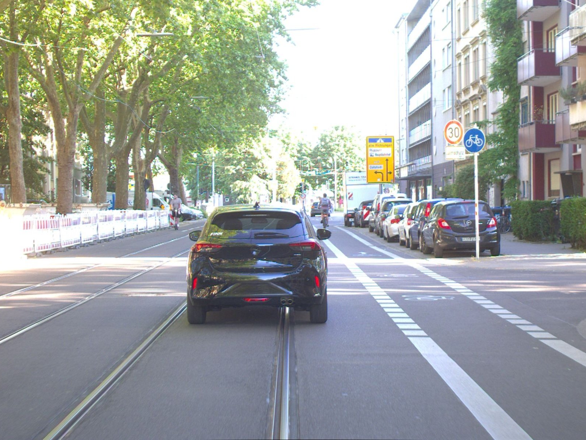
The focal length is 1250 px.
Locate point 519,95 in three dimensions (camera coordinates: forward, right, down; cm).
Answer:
(5673, 1027, -558)

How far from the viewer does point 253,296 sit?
14057mm

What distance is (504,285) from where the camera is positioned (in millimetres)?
21286

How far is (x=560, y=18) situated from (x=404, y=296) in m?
35.6

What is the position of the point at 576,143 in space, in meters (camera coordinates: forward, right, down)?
(49.47, 11.19, -3.02)

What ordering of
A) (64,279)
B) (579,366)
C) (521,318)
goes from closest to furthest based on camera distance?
(579,366)
(521,318)
(64,279)

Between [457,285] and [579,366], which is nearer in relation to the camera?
[579,366]

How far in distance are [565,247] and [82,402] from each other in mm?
25890

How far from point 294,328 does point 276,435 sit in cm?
677

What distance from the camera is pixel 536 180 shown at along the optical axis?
5556 centimetres

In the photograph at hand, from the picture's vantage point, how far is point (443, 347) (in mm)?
12931

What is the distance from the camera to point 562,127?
1958 inches

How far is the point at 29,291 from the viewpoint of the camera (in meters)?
20.8

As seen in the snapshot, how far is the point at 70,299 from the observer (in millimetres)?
19201

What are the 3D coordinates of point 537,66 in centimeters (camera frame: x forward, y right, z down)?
(5149, 1003, -624)

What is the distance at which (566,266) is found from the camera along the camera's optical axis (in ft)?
85.5

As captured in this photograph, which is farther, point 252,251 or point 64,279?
point 64,279

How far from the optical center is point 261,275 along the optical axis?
1432cm

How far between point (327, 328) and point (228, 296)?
126 cm

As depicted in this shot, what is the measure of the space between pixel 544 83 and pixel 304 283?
133 ft

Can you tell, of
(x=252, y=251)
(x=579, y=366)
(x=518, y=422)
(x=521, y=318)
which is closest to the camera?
(x=518, y=422)

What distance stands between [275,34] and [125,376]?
59.7 m

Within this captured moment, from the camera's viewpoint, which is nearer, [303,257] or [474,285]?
[303,257]
